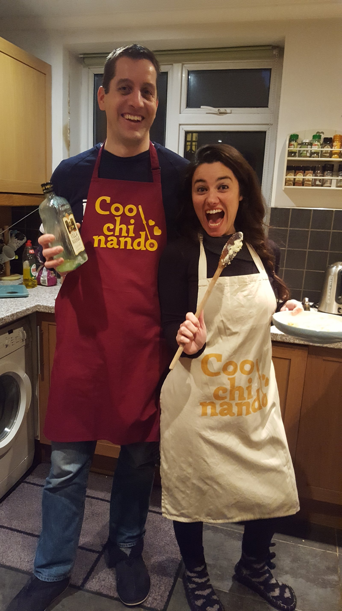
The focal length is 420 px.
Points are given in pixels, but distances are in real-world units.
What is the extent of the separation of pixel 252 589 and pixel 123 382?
0.86m

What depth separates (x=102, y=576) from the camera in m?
1.46

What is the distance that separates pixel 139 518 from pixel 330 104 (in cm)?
198

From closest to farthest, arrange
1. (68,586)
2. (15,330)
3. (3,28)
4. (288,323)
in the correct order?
(288,323), (68,586), (15,330), (3,28)

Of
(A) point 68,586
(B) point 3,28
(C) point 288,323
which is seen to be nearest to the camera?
(C) point 288,323

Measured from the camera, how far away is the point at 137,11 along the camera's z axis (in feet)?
6.82

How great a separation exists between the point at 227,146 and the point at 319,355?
0.92m

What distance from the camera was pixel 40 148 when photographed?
231 cm

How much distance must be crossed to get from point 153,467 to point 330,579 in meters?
0.79

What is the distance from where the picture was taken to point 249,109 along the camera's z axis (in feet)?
7.57

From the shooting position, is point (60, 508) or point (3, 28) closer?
point (60, 508)

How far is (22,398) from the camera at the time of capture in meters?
1.89

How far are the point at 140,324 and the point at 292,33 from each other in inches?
67.2

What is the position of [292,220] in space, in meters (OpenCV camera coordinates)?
(0.61, -0.43, 2.13)

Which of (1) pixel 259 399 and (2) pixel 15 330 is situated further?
(2) pixel 15 330

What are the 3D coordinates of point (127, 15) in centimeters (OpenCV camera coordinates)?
(-22, -146, 213)

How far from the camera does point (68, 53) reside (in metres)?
2.38

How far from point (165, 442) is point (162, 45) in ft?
6.85

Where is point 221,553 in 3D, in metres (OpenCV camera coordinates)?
(0.19, 0.94, 1.59)

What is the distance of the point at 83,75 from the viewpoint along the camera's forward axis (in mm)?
2518

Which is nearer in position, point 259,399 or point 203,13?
point 259,399

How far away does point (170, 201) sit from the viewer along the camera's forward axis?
124 cm

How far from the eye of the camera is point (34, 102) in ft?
7.30
